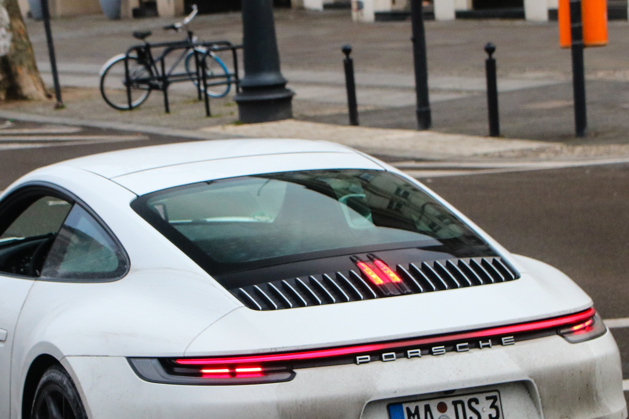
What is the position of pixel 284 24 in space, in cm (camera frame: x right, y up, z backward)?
(-66, 402, -3701)

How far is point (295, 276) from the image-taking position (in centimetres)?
502

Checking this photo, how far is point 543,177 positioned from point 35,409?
9.83 meters

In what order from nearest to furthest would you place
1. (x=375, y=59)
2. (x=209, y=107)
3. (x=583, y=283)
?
(x=583, y=283) → (x=209, y=107) → (x=375, y=59)

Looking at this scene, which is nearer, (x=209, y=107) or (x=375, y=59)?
(x=209, y=107)

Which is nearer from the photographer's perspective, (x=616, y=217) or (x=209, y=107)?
(x=616, y=217)

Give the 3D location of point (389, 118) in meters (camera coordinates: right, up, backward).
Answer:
(0.87, 1.06, -19.77)

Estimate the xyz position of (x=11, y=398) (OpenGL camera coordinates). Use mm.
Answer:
(-1002, -625, -5551)

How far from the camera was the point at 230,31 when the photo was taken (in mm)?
35820

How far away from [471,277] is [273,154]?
1124mm

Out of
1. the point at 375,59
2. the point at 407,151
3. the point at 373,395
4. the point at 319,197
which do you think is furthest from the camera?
the point at 375,59

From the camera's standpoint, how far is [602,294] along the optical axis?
9.54 metres

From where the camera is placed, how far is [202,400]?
4.67 metres

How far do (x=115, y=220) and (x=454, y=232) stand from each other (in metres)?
1.10

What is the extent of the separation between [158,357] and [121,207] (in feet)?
2.77

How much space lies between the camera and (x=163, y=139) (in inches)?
765

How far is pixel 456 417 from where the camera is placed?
4792 mm

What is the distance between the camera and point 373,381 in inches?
185

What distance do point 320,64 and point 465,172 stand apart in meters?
12.0

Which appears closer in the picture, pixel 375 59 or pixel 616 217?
pixel 616 217

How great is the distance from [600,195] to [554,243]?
225 centimetres

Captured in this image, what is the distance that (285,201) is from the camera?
18.2 feet

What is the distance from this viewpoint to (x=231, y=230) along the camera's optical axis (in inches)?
211
